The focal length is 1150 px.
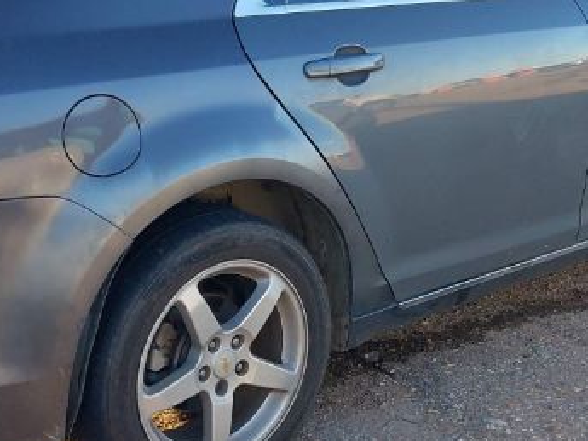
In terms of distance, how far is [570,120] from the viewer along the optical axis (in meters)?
3.62

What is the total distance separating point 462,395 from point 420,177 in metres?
0.74

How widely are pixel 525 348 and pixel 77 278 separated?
6.26 feet

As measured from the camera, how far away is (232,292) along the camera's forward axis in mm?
2991

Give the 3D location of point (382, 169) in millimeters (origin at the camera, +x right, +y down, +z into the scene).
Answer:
(237, -137, 3103)

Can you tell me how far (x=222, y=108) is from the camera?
272 centimetres

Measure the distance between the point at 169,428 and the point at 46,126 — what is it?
3.42 ft

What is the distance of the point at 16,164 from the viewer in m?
2.37

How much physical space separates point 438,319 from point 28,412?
6.47 feet

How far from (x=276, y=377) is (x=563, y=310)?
5.30 ft

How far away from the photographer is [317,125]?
293 centimetres

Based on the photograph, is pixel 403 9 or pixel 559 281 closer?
pixel 403 9

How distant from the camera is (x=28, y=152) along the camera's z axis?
7.83 feet

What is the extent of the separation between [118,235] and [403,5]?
3.76 ft

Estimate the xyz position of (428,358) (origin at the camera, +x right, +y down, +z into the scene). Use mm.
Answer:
(444, 456, 3807)

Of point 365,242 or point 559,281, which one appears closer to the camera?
point 365,242

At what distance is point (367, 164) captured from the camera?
3.06m

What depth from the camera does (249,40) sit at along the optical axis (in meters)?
2.82

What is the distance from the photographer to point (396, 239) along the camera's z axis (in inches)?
127

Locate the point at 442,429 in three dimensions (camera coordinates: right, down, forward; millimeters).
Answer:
(425, 603, 3310)
